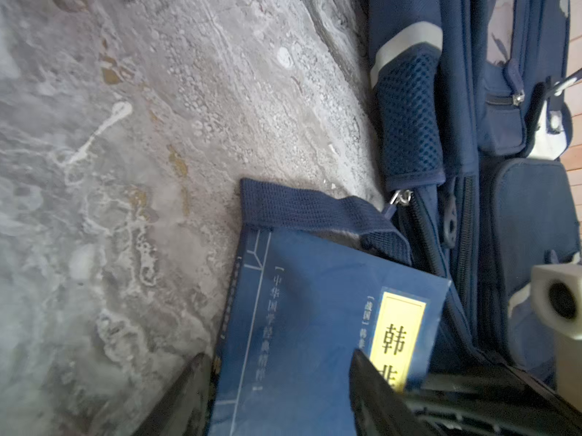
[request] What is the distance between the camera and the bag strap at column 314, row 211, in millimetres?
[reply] 117
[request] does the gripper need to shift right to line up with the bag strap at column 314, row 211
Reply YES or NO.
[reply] YES
